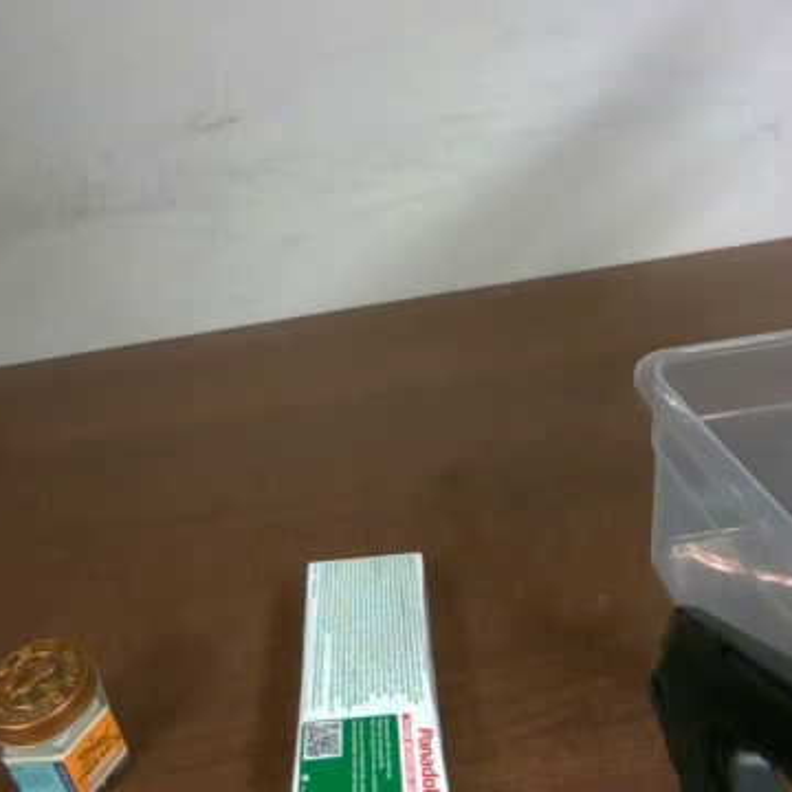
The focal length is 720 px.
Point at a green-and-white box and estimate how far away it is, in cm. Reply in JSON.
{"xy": [368, 716], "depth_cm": 24.6}
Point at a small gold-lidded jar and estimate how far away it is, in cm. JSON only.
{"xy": [49, 722], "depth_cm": 23.8}
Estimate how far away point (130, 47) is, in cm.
52.4
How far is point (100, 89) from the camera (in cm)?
53.6
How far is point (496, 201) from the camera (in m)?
0.595
